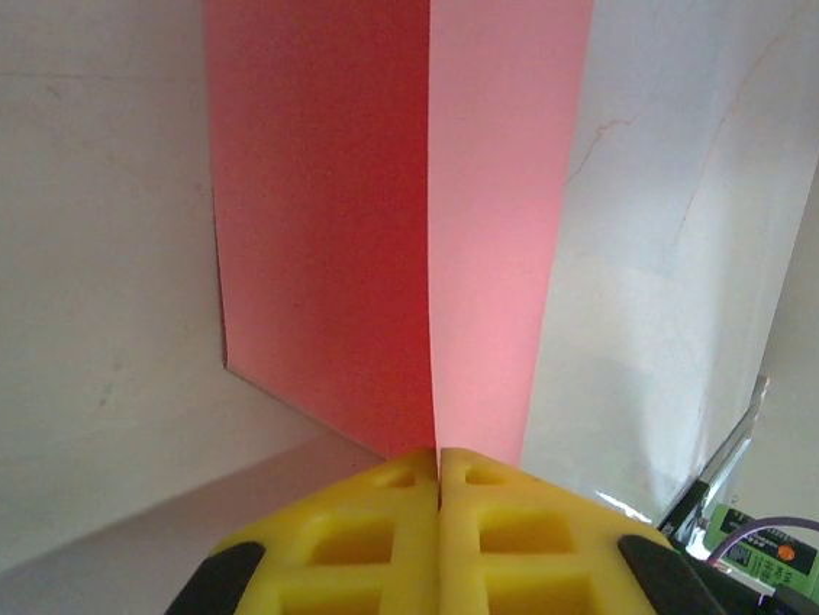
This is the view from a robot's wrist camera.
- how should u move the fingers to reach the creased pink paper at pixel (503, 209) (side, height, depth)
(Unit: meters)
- Right 0.015 m, up 0.025 m, forward 0.059 m
